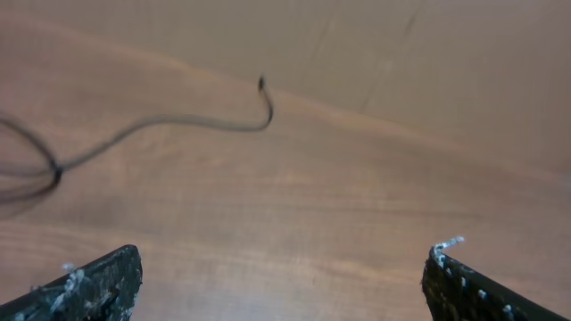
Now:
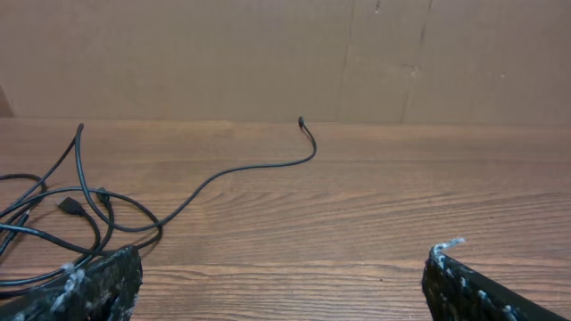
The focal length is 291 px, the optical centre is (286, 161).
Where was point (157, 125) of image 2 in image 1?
[84, 39]
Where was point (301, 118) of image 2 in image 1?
[262, 79]
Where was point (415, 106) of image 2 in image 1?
[379, 99]
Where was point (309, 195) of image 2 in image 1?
[254, 170]
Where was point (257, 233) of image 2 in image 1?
[185, 204]
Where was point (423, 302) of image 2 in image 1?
[350, 312]
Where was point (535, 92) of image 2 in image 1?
[484, 116]
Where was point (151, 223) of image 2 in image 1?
[45, 166]
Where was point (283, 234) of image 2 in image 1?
[216, 212]
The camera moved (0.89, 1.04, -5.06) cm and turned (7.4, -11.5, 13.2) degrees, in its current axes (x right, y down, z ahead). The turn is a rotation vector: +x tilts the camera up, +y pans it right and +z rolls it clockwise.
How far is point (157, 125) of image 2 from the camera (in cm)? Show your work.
In image 1: (84, 39)
Lens distortion: small
Corrected for the turn = (84, 39) rotated by (-7.4, 11.5, -13.2) degrees = (151, 127)
Parallax in x = 151 - 157 = -6 px, too small to triangulate
Estimated depth ~ 58.0 cm
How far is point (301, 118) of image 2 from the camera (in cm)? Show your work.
In image 1: (262, 79)
Lens distortion: small
Corrected for the turn = (262, 79) rotated by (-7.4, 11.5, -13.2) degrees = (307, 119)
Parallax in x = 307 - 301 = 6 px, too small to triangulate
Estimated depth ~ 61.8 cm
